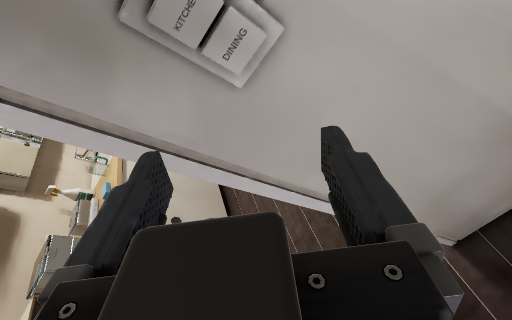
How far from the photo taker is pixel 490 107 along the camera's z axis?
0.462 metres

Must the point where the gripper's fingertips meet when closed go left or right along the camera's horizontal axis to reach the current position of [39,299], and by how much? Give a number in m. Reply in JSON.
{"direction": "left", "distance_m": 0.057}

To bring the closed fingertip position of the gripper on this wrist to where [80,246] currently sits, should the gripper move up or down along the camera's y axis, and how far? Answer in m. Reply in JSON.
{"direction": "down", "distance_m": 0.031}

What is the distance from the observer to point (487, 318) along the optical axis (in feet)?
3.020

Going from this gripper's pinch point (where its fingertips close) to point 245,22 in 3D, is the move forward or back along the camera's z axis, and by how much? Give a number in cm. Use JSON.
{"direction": "forward", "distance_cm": 6.7}

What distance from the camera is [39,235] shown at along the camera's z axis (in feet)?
5.526

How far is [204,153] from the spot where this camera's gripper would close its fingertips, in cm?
18.4

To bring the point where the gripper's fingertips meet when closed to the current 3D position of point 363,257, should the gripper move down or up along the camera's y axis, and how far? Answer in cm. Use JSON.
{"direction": "down", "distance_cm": 2.4}

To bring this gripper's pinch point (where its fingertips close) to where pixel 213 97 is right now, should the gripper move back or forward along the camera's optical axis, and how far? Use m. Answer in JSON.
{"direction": "forward", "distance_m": 0.126}

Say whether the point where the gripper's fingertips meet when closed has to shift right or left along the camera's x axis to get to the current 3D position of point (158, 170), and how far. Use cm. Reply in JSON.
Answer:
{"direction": "left", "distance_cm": 4.5}

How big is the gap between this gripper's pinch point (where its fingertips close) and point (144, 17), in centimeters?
14.1

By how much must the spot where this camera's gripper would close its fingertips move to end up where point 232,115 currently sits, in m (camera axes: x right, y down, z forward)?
(-0.019, -0.049, 0.149)

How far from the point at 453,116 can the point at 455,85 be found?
2.87 inches

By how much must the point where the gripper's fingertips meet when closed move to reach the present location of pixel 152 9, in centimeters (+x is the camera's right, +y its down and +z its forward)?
(-6.7, -10.8, 4.1)

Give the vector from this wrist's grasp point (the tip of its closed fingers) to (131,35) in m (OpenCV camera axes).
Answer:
(-0.092, -0.100, 0.063)

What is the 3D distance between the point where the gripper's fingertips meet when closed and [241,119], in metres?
0.164

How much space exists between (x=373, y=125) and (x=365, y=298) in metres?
0.376

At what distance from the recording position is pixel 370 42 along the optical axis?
29.8cm

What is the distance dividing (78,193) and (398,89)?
2037 millimetres

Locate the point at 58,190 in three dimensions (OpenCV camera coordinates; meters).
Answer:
(-1.281, 0.198, 1.791)
